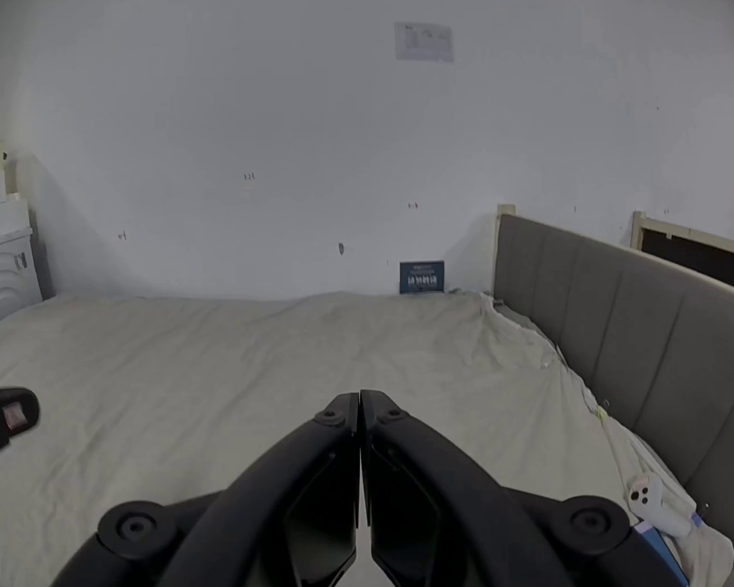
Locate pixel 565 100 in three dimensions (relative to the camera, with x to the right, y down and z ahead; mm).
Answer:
(853, -788, 1009)

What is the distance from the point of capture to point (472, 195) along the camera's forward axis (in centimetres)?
114.4

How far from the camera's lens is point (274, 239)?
45.80 inches

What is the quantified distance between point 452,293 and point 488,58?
944mm

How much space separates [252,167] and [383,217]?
0.53 meters

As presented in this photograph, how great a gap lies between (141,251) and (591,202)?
2004 mm

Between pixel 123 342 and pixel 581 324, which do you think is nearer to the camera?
pixel 581 324

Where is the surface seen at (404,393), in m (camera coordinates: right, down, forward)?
(0.077, 0.209, 0.644)

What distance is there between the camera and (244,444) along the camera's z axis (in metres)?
0.51

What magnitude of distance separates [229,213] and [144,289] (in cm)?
55.4

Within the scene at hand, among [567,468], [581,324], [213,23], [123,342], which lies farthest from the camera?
[213,23]

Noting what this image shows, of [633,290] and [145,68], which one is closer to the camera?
[633,290]

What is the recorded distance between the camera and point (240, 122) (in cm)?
100.4

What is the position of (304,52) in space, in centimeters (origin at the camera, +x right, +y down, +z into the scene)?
(-23.3, -87.1, 92.3)

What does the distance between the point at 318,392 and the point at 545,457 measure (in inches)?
17.80

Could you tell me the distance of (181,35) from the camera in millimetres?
843

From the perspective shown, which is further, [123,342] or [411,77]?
[411,77]

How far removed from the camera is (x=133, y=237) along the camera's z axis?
112.3cm

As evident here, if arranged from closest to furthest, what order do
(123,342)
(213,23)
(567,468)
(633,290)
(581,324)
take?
1. (567,468)
2. (633,290)
3. (581,324)
4. (123,342)
5. (213,23)

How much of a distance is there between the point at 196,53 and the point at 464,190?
1.20m

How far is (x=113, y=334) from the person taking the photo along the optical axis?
0.82m

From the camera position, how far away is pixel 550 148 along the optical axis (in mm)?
1084

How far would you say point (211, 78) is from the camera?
929 millimetres
